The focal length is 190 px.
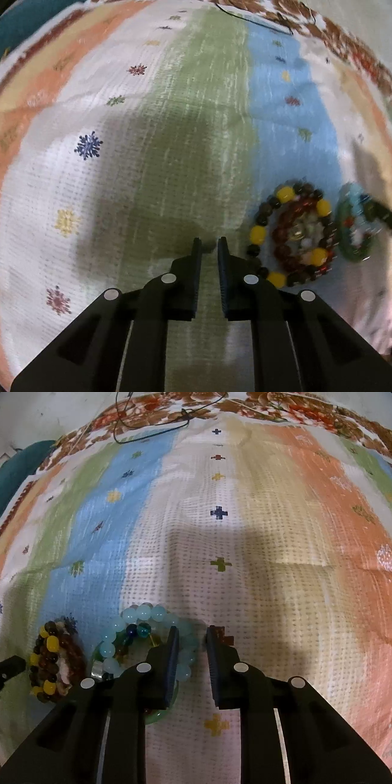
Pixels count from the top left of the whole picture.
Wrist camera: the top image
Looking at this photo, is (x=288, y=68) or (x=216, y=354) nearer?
(x=216, y=354)

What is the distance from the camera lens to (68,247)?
101 mm

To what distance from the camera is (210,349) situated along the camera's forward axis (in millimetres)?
95

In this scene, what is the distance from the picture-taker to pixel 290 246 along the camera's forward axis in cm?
13.0

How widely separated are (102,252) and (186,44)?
0.845 ft

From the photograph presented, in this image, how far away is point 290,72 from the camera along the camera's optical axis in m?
0.204

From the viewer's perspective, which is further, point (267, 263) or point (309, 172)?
point (309, 172)

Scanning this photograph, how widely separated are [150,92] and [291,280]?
0.672 ft

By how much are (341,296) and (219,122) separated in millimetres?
206

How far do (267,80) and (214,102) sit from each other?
93 millimetres

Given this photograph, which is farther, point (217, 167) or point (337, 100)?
point (337, 100)

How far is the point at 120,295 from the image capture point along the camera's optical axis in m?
0.064

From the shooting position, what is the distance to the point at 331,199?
5.86 inches

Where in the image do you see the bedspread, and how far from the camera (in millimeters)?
[176, 135], 141 millimeters

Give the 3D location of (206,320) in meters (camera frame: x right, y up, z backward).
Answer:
(0.006, -0.082, -0.103)

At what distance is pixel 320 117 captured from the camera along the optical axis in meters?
0.180

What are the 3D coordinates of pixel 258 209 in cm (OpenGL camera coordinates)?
(4.7, -1.0, -13.5)

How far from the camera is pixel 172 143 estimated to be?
0.455 ft
